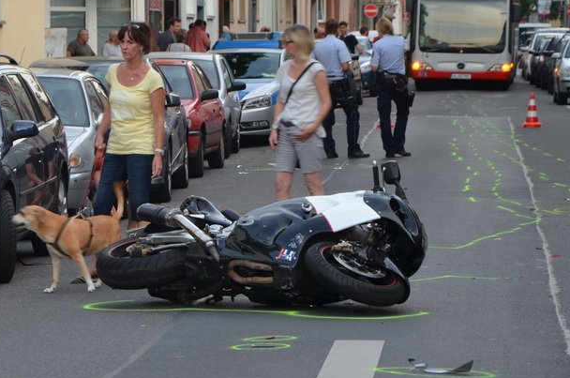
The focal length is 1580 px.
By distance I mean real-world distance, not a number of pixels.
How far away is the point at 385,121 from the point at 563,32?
102 feet

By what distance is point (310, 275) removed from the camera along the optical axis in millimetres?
9035

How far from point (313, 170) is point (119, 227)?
231 cm

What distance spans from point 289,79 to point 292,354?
4.94 m

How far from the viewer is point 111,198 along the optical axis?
37.4 ft

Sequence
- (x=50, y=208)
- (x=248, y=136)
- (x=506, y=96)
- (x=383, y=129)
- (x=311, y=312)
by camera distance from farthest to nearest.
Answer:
(x=506, y=96)
(x=248, y=136)
(x=383, y=129)
(x=50, y=208)
(x=311, y=312)

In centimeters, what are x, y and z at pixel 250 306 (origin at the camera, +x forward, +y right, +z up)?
(956, -21, -71)

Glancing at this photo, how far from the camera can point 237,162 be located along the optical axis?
2205 cm

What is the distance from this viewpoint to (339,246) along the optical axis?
9.13m

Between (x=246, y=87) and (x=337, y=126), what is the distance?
586 cm

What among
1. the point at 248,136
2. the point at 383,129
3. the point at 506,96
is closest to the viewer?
the point at 383,129

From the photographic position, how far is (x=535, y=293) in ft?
33.4

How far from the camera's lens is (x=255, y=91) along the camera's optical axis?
2584 centimetres

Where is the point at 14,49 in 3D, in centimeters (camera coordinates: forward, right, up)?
(2531, -437, 226)

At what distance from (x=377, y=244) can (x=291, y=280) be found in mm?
673

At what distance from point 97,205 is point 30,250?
2.14 m

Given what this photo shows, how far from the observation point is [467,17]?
1741 inches

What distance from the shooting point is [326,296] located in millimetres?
9322

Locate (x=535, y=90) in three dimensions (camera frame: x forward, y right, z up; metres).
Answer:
(48.50, 7.66, 3.01)

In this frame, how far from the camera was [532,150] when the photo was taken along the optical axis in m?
23.4

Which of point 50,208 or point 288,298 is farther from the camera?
point 50,208

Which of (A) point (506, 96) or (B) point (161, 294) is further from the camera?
(A) point (506, 96)

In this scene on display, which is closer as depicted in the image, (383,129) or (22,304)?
(22,304)
